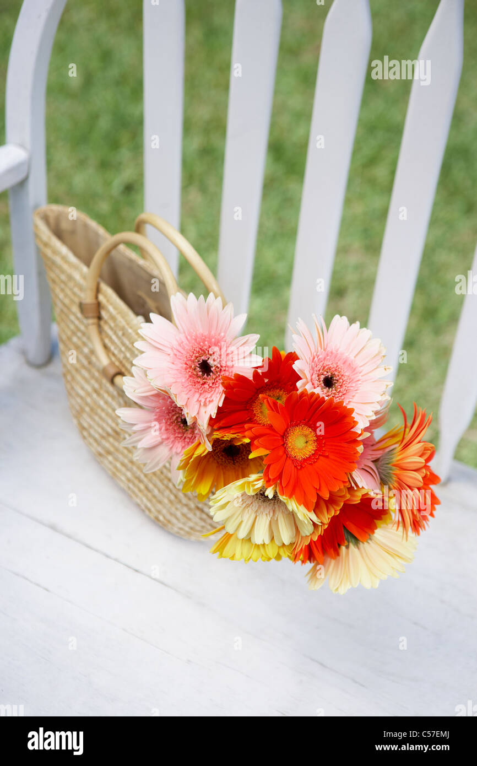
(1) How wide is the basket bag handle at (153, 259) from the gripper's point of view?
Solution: Around 126 mm
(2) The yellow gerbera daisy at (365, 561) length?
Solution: Around 93 mm
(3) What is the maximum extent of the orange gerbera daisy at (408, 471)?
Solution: Around 102 mm
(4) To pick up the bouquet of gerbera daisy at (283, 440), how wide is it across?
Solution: Around 266 mm
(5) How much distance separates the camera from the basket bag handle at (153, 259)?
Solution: Around 915 mm
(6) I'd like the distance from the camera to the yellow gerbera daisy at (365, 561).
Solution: Around 853 mm
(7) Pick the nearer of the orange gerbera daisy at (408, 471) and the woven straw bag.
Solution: The orange gerbera daisy
